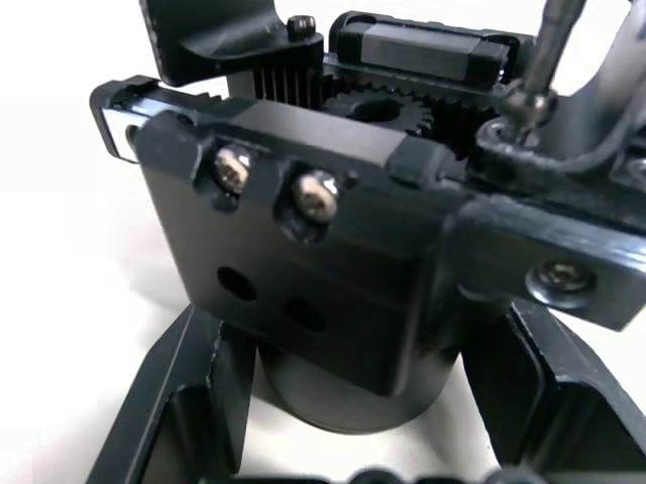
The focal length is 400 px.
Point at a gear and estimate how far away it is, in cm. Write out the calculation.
Position in the image: (389, 108)
Endpoints: (337, 95), (433, 120)
Span in the image = √((433 − 337)² + (120 − 95)²) = 99 px
Actual span ≈ 1.5 cm
Distance = focal length × actual span ÷ span in the image = 400 × 1.5 ÷ 99 = 6.1 cm
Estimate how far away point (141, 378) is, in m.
0.059
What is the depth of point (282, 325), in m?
0.051
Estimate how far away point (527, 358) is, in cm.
6.0
